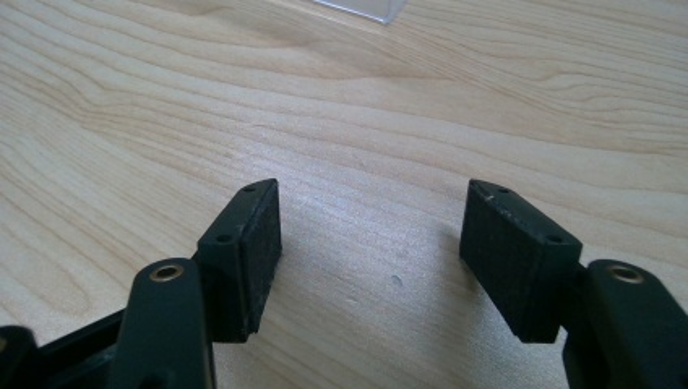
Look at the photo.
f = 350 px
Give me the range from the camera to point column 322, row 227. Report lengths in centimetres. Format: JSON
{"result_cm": 11.5}
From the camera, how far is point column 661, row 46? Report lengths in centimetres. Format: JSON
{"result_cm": 16.1}
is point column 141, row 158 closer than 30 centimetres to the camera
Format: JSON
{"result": true}
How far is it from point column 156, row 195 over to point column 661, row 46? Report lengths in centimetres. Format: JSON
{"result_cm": 22.4}
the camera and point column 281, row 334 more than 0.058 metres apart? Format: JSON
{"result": true}
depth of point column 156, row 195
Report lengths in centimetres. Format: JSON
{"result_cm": 12.0}
